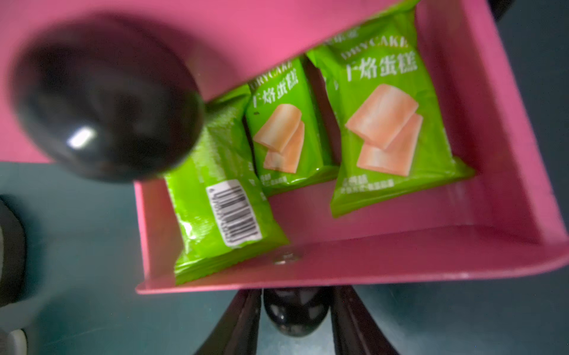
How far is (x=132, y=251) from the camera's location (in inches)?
7.71

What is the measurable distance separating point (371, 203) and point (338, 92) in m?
0.049

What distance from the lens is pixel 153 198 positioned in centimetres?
11.9

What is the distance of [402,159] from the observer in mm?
82

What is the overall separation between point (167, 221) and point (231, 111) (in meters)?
0.075

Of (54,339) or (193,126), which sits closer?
(193,126)

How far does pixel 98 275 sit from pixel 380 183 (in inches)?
11.46

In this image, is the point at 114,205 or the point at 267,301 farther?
the point at 114,205

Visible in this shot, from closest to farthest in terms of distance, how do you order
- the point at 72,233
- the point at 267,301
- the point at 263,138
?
the point at 267,301 → the point at 263,138 → the point at 72,233

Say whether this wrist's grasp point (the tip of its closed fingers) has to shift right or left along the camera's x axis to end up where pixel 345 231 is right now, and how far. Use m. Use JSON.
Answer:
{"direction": "right", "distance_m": 0.032}

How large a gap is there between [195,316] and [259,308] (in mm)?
97

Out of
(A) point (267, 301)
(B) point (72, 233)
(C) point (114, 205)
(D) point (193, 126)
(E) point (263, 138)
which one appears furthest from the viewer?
(B) point (72, 233)

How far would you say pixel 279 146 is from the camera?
10.0cm

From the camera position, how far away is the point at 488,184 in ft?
0.262

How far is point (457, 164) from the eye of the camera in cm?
8.0

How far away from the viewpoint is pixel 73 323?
22.2 cm

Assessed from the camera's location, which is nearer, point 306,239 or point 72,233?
point 306,239

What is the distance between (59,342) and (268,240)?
0.322m

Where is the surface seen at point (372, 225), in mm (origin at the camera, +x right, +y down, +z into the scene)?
(45, 26, 106)

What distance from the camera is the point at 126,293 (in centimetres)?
19.1

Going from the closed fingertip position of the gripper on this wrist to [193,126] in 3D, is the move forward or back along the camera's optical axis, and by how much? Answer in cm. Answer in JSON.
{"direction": "back", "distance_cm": 4.8}

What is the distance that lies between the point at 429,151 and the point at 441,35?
0.047m

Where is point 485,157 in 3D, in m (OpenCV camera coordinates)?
(0.077, -0.006, 0.077)

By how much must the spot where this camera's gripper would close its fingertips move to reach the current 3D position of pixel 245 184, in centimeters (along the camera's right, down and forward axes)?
(-2.1, -4.6, 0.2)

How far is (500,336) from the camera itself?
0.087 metres

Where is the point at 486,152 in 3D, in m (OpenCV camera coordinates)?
(0.076, -0.008, 0.076)

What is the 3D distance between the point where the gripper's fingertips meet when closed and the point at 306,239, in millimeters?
29
